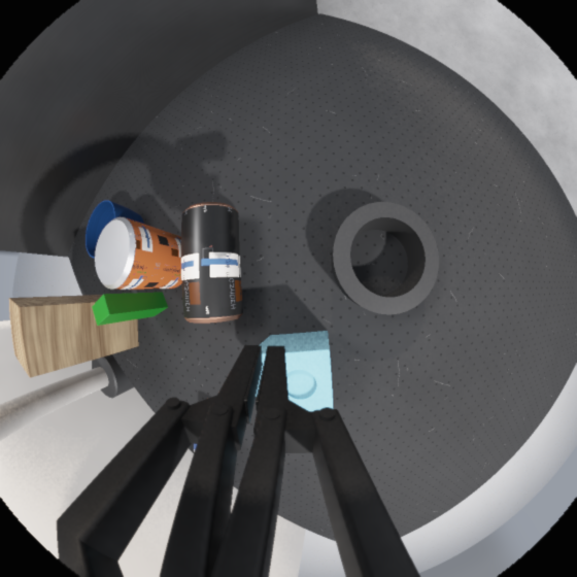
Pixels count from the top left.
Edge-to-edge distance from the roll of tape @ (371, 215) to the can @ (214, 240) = 9.7 centimetres
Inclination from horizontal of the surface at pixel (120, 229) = 1°
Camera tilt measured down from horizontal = 81°
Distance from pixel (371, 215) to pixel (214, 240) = 15.2 centimetres
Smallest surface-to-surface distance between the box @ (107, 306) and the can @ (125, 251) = 0.9 centimetres
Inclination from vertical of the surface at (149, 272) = 0°
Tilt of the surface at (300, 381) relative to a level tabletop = 0°
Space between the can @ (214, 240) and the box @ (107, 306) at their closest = 5.9 centimetres
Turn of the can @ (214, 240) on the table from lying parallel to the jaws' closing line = 86°
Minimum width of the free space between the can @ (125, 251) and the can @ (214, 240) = 1.1 centimetres
